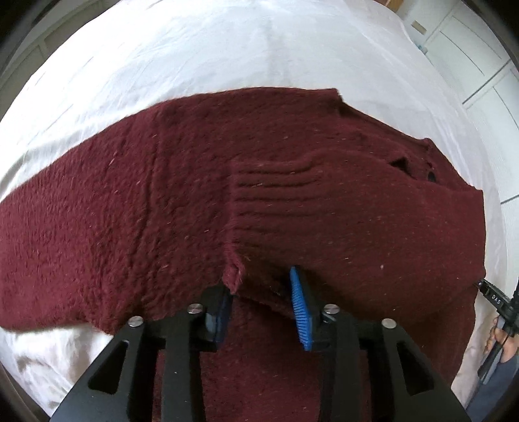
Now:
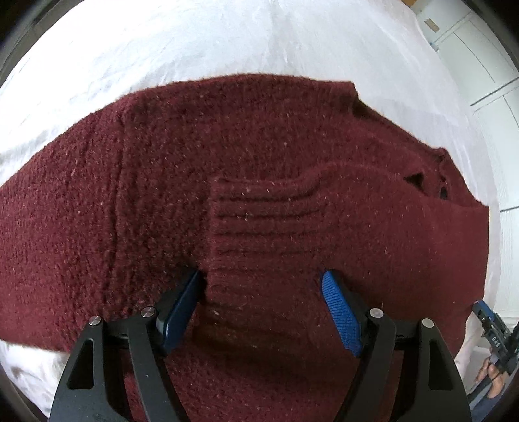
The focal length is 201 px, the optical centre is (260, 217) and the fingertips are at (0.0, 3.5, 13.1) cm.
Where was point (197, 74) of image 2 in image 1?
[213, 88]
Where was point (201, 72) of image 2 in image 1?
[216, 86]
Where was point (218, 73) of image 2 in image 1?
[229, 87]
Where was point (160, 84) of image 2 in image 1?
[183, 95]
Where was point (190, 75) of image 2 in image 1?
[207, 89]
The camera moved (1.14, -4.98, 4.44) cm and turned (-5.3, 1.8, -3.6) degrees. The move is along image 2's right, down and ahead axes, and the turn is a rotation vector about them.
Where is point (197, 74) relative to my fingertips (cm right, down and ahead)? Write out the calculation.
Match in image 1: (213, 88)
Lens distortion: too large to triangulate
Depth by eye ≈ 21.6 cm
Right of the camera ≈ -8.8 cm
Down from the camera ≈ -19.9 cm
From the fingertips = (right, down, depth) - fingertips = (-8.8, -19.9, 21.6) - (0.0, 3.5, 13.1) = (-8.8, -23.4, 8.5) cm
Between the fingers? no
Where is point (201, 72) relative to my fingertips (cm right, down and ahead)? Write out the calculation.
Match in image 1: (216, 86)
Lens distortion: too large to triangulate
Depth by eye ≈ 21.8 cm
Right of the camera ≈ -8.2 cm
Down from the camera ≈ -20.3 cm
From the fingertips = (right, down, depth) - fingertips = (-8.2, -20.3, 21.8) - (0.0, 3.5, 13.1) = (-8.2, -23.8, 8.7) cm
Between the fingers? no
